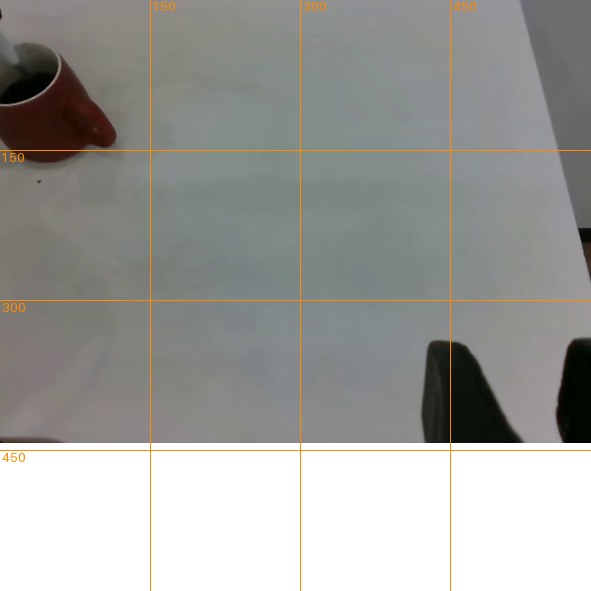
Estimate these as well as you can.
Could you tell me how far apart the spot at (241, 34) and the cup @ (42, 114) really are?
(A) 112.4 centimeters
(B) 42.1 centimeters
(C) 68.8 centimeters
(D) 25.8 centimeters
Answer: (D)
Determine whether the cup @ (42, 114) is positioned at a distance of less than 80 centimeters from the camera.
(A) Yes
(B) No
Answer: (A)
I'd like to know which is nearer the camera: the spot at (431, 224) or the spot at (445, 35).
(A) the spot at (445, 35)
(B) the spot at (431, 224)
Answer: (B)
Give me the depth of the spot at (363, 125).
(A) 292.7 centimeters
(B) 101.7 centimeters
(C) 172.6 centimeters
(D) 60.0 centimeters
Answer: (D)
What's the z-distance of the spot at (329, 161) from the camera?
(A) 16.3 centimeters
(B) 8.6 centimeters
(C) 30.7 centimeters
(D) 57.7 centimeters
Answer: (D)
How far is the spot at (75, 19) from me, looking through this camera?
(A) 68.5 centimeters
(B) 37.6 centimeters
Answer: (A)
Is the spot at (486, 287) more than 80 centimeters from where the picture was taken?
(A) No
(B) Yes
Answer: (A)
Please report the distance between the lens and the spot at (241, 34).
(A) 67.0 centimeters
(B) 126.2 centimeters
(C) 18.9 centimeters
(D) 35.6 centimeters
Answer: (A)
